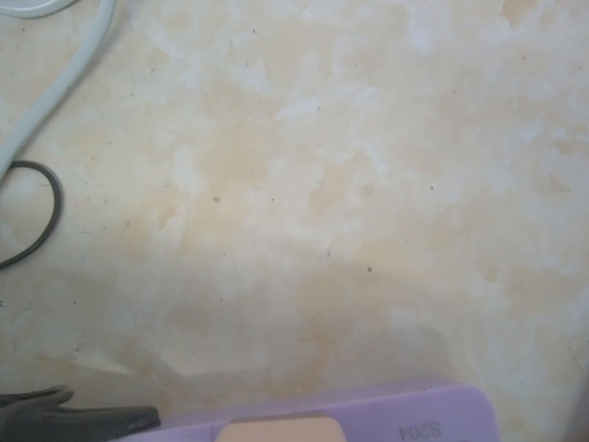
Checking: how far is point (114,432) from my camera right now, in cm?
Close to 11.6 centimetres.
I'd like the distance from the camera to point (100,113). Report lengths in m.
The depth is 0.177 metres.
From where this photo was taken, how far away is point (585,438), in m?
Approximately 0.147 metres.
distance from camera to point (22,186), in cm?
Looks like 16.7 centimetres.
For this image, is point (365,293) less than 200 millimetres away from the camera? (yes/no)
yes
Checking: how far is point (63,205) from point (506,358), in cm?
21.6 centimetres
